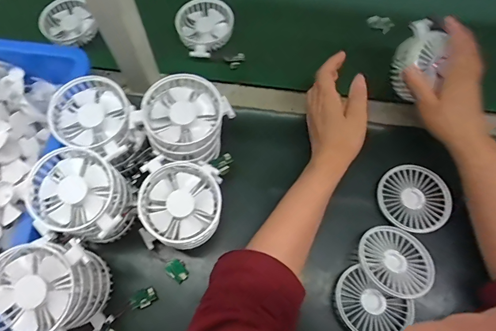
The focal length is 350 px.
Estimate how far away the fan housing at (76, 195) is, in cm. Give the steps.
Endpoints: (24, 189), (115, 189)
Real size ≈ 10.0 cm
Size in pixels = 115 - 24 = 91 px
Depth = focal length * real size / size in pixels = 350 * 10.0 / 91 = 38.5 cm
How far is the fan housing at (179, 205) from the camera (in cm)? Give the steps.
Endpoints: (178, 161), (179, 249)
Real size ≈ 10.1 cm
Size in pixels = sqrt((179 - 178)^2 + (249 - 161)^2) = 88 px
Depth = focal length * real size / size in pixels = 350 * 10.1 / 88 = 40.2 cm
